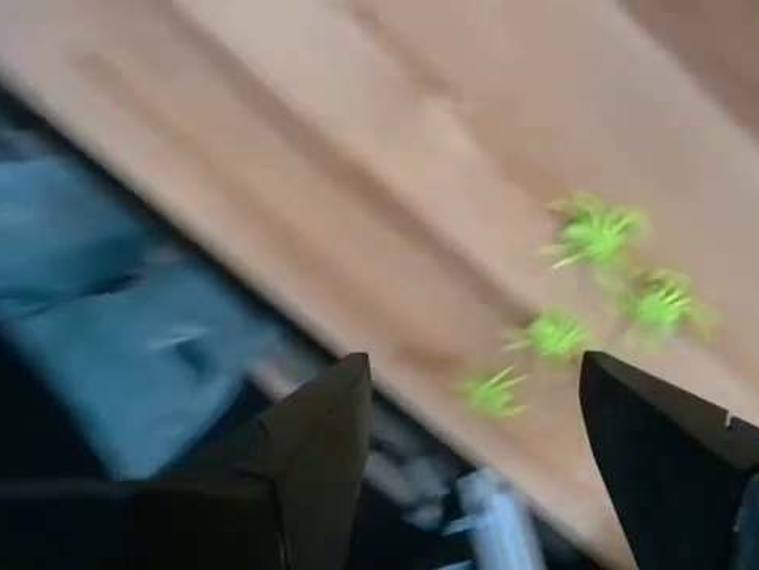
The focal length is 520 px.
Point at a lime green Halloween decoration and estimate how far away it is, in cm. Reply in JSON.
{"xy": [490, 395], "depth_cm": 22.4}
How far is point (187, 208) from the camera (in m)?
0.230
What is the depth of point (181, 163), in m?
0.215
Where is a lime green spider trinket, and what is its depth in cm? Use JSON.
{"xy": [663, 309], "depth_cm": 16.5}
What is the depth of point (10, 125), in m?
0.242
